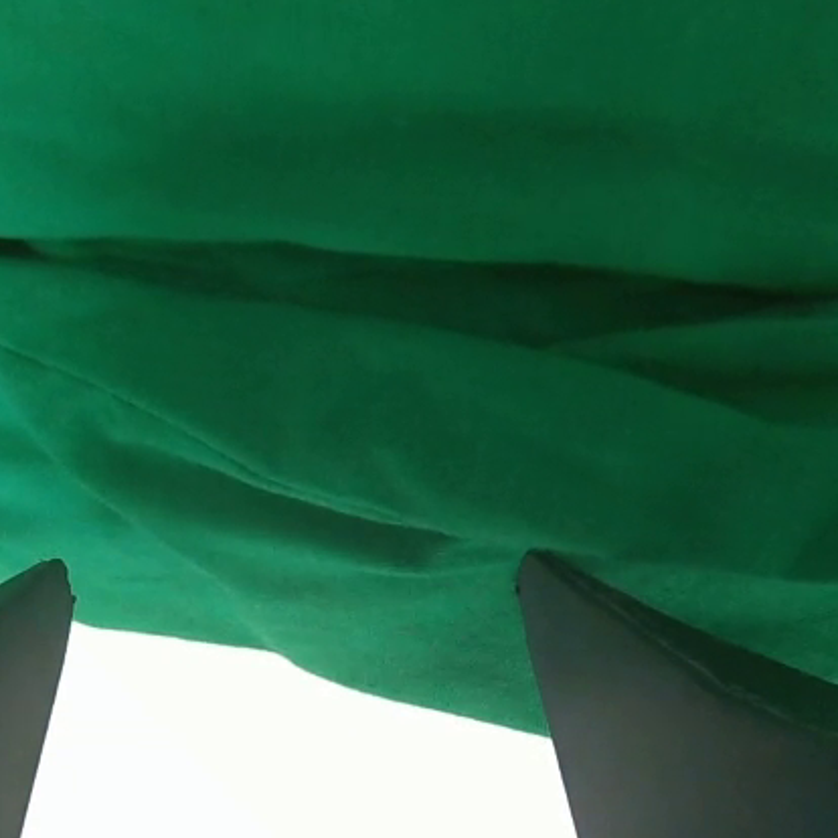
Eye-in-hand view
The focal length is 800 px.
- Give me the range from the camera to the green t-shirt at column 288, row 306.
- Approx. 0.135 meters.
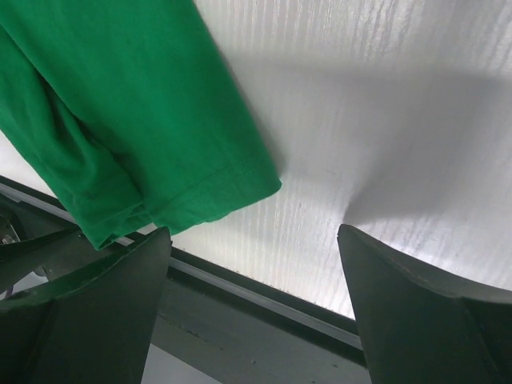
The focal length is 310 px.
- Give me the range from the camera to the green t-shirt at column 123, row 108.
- Approx. 0.173 meters.
